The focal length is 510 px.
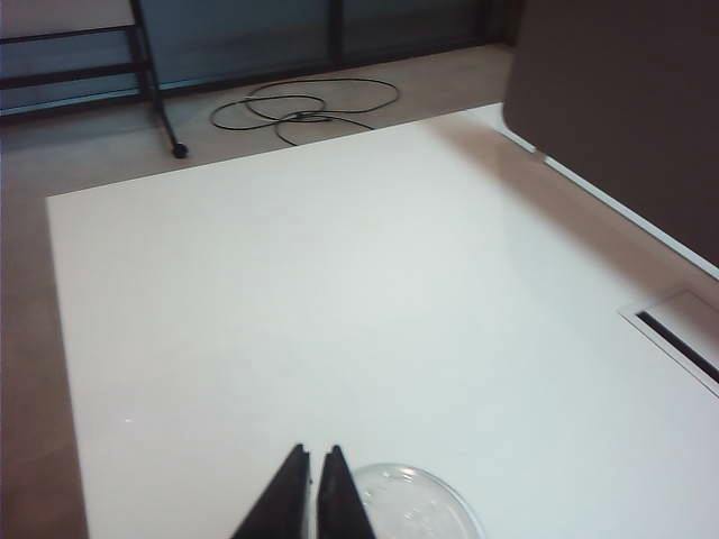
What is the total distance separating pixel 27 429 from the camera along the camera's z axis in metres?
1.107

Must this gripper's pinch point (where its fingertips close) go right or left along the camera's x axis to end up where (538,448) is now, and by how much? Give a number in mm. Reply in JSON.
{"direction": "right", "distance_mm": 160}

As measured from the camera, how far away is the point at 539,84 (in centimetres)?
74.9

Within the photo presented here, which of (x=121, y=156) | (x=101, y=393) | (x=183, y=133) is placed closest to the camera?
(x=101, y=393)

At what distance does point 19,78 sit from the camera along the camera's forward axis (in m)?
1.760

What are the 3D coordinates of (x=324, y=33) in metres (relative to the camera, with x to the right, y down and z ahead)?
(-0.212, -1.190, 2.599)

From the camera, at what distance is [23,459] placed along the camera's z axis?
105.6 centimetres

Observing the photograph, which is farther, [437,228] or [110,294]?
[437,228]

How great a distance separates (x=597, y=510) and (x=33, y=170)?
82.80 inches

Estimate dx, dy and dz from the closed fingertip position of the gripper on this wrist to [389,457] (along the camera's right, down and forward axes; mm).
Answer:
(29, 125, 342)

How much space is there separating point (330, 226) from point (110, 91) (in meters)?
2.056

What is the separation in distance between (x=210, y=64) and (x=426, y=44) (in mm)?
1223

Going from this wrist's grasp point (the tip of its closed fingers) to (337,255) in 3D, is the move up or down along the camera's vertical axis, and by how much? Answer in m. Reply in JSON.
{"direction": "up", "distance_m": 0.053}

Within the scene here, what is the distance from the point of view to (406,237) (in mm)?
663

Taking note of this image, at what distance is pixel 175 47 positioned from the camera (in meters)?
2.293

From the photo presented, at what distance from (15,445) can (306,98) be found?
1.864 metres

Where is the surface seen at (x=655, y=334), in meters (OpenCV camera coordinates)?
(0.310, 0.071, 0.550)

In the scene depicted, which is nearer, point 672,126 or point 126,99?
point 672,126

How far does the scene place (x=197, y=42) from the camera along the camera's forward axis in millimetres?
2327

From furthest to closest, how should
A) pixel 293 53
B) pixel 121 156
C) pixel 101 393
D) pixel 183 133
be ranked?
pixel 293 53, pixel 183 133, pixel 121 156, pixel 101 393

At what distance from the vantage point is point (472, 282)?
0.602 metres

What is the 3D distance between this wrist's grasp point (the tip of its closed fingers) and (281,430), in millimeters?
381

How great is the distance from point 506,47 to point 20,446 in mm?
2993

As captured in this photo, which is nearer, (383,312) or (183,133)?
(383,312)

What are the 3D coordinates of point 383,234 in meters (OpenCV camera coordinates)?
(0.023, -0.044, 0.668)

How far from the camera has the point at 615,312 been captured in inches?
22.51

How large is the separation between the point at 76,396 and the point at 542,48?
0.711 m
